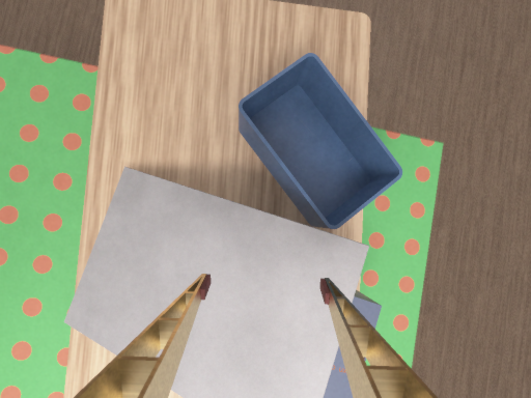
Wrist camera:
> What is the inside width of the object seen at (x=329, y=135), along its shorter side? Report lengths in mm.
78
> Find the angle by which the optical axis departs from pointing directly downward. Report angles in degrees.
6
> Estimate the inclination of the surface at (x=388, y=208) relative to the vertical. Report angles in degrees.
90
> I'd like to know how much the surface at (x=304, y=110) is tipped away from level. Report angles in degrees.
0
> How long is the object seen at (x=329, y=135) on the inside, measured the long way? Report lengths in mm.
129
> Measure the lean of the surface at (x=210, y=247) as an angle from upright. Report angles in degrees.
66
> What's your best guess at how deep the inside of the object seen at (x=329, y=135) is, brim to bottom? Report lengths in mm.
57
